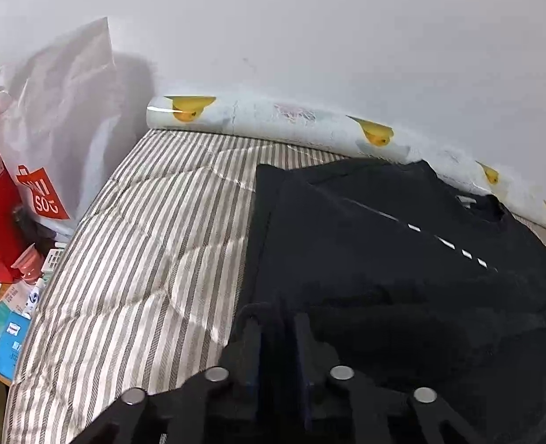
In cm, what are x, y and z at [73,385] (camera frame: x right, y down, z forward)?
(-12.1, 9.2, 10.8)

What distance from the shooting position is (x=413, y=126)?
360 mm

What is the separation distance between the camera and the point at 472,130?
0.352 metres

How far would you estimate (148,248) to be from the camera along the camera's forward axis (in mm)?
190

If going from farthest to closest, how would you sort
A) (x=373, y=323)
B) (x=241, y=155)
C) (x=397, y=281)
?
1. (x=241, y=155)
2. (x=397, y=281)
3. (x=373, y=323)

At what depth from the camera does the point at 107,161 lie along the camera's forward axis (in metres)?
0.306

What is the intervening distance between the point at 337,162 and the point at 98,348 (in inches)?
10.70

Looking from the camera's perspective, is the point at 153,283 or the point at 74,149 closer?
the point at 153,283

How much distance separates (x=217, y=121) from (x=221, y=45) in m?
0.111

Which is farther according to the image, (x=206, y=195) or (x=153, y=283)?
(x=206, y=195)

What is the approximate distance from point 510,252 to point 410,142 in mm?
201

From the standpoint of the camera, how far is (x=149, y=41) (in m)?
0.289

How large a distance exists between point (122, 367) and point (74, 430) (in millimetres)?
54

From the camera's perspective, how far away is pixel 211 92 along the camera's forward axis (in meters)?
0.330

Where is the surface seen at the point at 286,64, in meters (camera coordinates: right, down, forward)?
(0.017, -0.208, 0.316)

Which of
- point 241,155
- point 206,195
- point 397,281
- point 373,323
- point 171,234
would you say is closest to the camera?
point 373,323

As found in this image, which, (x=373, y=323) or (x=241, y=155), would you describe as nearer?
(x=373, y=323)

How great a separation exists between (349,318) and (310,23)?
352mm

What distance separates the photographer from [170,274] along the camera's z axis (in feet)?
0.585

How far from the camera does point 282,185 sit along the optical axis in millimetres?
220

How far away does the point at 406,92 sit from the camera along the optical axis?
1.081 feet

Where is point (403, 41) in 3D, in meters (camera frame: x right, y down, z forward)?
(0.179, -0.261, 0.291)

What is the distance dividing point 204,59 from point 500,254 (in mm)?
424
